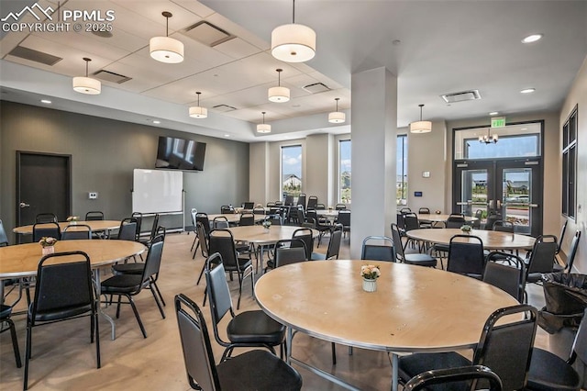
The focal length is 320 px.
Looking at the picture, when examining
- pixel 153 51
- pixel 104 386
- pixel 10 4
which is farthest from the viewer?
pixel 153 51

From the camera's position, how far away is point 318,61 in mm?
4531

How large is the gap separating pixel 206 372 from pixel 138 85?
7042 mm

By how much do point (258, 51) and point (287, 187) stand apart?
7197mm

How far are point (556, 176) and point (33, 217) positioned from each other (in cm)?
1228

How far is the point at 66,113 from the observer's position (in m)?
7.57

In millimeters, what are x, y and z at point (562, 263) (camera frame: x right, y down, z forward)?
(5176, 1314, 6059)

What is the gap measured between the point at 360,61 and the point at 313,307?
3.79 meters

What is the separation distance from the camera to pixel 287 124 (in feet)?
34.0

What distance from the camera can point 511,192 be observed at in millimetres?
8219

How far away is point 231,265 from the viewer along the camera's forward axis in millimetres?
3926

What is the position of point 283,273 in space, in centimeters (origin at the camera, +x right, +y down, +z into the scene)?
(-8, 63, 252)

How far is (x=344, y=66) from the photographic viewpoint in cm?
468

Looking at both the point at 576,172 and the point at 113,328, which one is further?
the point at 576,172

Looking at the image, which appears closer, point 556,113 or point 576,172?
point 576,172

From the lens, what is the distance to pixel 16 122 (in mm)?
6777

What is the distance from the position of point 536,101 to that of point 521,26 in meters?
4.04

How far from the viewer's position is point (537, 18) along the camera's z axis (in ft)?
11.2

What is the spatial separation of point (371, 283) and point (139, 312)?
2890mm

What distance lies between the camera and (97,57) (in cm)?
537

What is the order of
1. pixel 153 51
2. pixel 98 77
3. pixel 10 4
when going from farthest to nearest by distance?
pixel 98 77 → pixel 153 51 → pixel 10 4

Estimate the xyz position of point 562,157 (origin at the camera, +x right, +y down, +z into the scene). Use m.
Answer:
(5.88, -0.83, 6.88)
